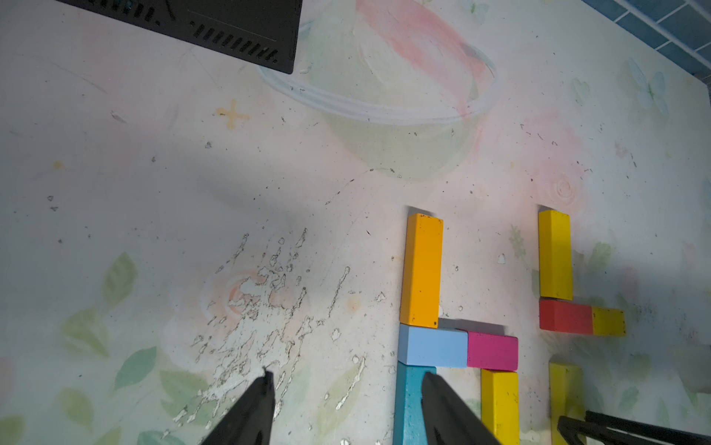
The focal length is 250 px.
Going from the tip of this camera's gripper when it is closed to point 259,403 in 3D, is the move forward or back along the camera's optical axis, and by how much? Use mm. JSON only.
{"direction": "back", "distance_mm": 19}

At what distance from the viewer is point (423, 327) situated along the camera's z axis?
0.206 m

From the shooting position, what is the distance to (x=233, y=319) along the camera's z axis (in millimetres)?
177

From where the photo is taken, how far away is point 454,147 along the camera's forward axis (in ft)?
0.853

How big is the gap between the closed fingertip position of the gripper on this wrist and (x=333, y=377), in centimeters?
11.3

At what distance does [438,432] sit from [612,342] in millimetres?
373

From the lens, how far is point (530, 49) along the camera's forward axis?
323 mm

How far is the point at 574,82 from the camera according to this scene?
0.344 meters

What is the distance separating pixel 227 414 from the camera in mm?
71

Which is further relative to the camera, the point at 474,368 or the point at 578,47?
the point at 578,47

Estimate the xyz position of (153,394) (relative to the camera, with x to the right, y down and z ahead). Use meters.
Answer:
(-0.125, 0.096, 0.158)

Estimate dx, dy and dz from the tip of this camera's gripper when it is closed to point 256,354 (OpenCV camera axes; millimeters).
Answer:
(-67, 32, 84)

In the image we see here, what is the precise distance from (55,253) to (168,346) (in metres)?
0.085

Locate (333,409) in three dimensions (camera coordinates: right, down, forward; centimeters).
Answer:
(-1.2, 12.6, 19.1)

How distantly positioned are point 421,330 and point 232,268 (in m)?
0.154

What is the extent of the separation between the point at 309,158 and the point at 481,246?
189 mm

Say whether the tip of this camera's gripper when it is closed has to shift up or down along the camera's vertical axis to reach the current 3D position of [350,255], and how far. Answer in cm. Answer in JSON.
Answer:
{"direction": "up", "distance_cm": 3.2}

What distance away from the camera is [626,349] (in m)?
0.307

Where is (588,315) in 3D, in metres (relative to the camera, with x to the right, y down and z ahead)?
(0.257, 0.084, 0.267)

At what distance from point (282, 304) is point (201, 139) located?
130 millimetres

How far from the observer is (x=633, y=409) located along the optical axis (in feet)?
0.974

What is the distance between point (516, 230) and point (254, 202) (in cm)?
26.9

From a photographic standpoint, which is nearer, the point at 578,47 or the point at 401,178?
the point at 401,178

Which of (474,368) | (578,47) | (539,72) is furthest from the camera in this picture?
(578,47)

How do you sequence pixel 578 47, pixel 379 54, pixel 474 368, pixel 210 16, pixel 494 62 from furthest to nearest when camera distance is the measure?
pixel 578 47
pixel 494 62
pixel 379 54
pixel 474 368
pixel 210 16

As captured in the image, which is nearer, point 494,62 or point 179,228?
point 179,228

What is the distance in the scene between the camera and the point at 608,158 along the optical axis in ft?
1.135
